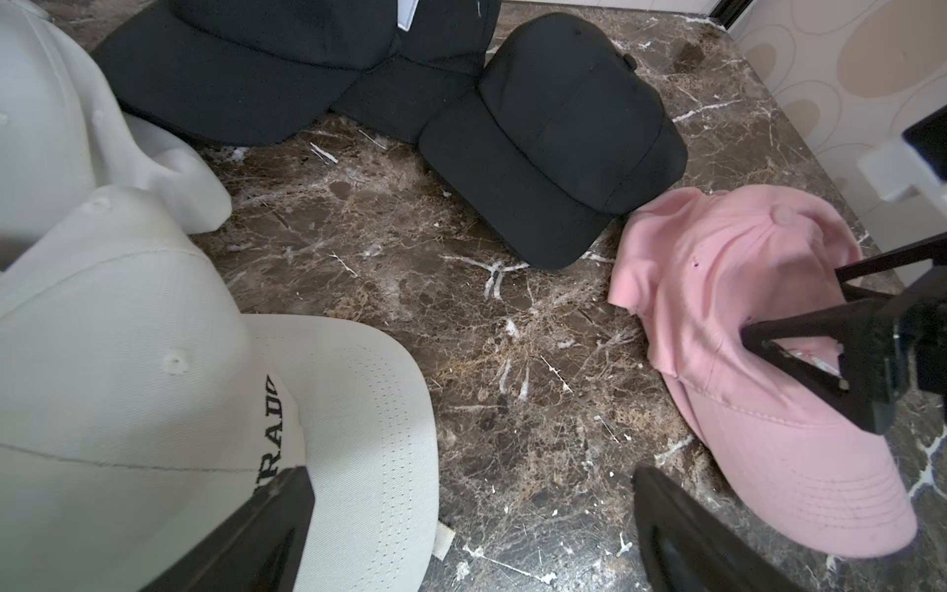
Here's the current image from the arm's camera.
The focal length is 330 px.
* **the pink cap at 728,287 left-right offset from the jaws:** 18.9 centimetres right
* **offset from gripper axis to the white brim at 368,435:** 6.0 centimetres left / 7.1 centimetres down
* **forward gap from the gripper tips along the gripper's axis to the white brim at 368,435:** 7.9 centimetres
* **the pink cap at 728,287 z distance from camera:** 24.1 centimetres
